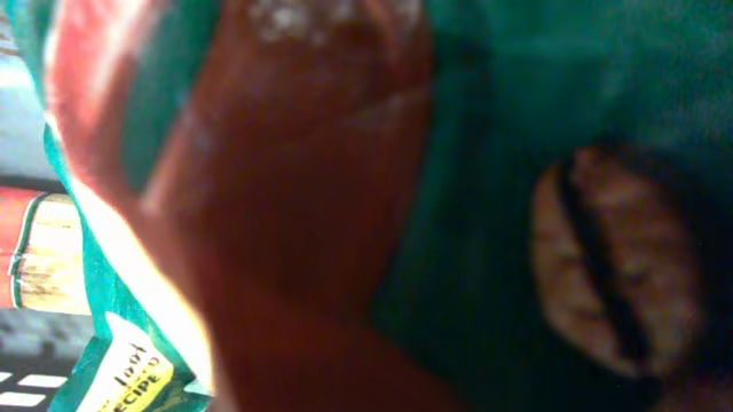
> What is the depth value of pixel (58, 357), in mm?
289 millimeters.
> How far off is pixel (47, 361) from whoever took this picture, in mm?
285 millimeters.
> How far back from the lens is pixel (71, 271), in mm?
264 millimeters.
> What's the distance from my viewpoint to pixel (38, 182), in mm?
285 millimeters.
